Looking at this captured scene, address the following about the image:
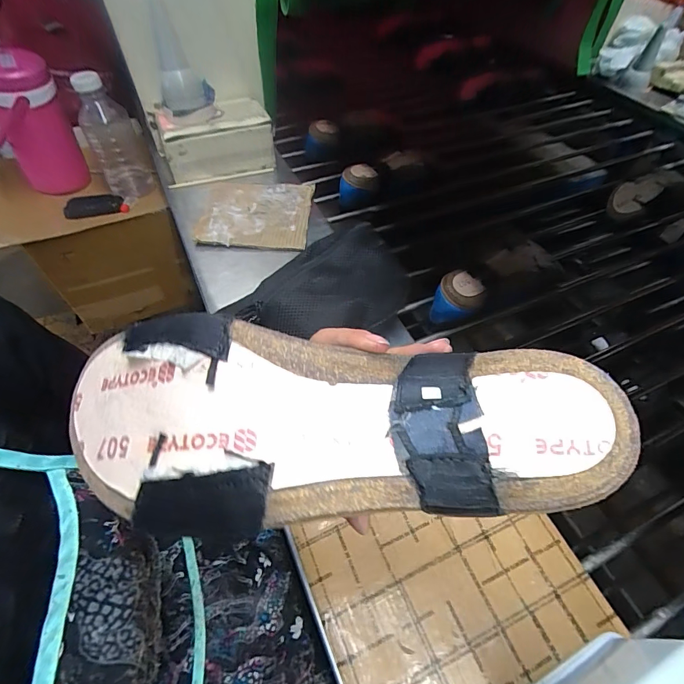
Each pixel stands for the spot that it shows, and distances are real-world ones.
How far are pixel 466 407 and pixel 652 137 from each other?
4.050 feet

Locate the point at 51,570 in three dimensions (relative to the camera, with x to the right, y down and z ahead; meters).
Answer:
(-0.142, 0.112, 0.192)

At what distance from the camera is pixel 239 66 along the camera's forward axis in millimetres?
713

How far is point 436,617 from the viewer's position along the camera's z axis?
33.5 centimetres

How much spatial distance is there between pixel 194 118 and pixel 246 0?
0.694 ft

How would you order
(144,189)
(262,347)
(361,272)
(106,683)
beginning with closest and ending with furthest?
(262,347) → (106,683) → (361,272) → (144,189)

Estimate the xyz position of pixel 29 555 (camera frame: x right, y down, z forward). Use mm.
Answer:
(-147, 100, 184)

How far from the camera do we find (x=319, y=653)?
0.392 metres

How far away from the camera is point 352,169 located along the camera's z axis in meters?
0.732

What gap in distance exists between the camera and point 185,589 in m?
0.320

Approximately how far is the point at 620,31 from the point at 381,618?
1.502m

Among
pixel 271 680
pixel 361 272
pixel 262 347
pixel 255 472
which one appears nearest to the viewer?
pixel 255 472

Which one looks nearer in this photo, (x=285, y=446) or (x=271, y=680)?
(x=285, y=446)

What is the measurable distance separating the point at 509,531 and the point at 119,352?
0.371 m

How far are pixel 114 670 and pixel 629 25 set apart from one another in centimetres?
157.2

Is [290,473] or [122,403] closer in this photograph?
[290,473]

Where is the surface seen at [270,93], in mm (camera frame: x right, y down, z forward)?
(-161, -563, 890)

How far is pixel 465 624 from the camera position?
1.090ft

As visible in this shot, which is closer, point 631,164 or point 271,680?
point 271,680

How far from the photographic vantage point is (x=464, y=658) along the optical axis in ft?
1.045

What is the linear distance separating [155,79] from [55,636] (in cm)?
78.0

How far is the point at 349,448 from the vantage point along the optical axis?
0.496 feet

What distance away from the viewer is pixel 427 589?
13.65 inches
